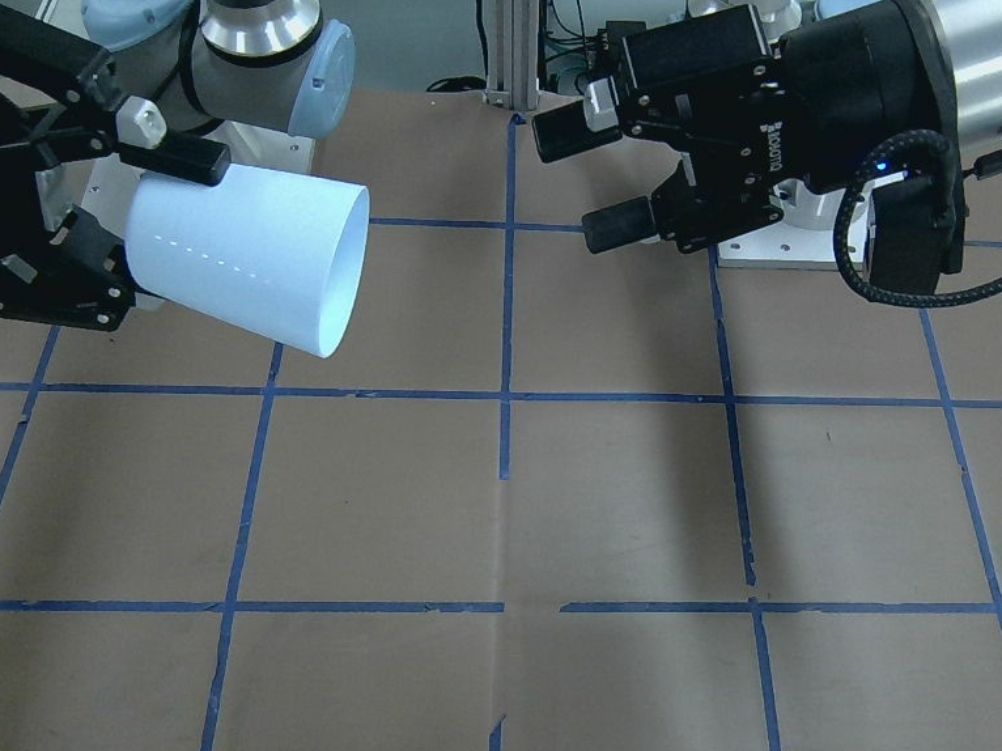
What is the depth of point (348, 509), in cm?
89.8
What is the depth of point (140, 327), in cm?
99.2
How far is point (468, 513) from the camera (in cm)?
90.0
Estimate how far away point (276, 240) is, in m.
0.361
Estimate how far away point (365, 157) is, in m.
1.141
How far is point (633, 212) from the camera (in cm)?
48.7
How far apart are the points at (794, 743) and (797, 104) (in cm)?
57.5
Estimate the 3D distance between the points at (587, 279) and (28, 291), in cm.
70.1
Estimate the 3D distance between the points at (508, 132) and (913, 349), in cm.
57.0
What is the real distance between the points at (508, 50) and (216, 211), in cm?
86.9
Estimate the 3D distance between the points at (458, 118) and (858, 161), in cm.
87.5
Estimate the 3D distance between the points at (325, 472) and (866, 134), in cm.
65.2
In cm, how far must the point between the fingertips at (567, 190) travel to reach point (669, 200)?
6.6
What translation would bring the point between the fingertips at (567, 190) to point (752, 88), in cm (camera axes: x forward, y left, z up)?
-5.9, -8.0, 2.6
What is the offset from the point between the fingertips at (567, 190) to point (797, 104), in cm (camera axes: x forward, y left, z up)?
-5.0, -10.2, 2.3
